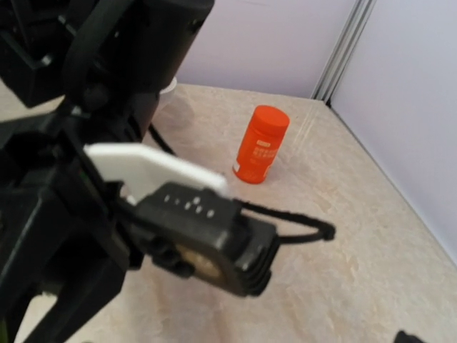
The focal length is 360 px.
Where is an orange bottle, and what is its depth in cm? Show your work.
Location: (265, 132)
Opposite edges: (245, 181), (275, 108)
Span in pixels = sqrt((275 - 245)**2 + (181 - 108)**2) = 79 px
Real span ~ 11.3 cm
Distance = focal length * real span / span in pixels = 360 * 11.3 / 79 = 51.5 cm
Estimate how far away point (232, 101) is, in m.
0.717
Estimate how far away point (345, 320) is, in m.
0.395
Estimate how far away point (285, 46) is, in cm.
78.7
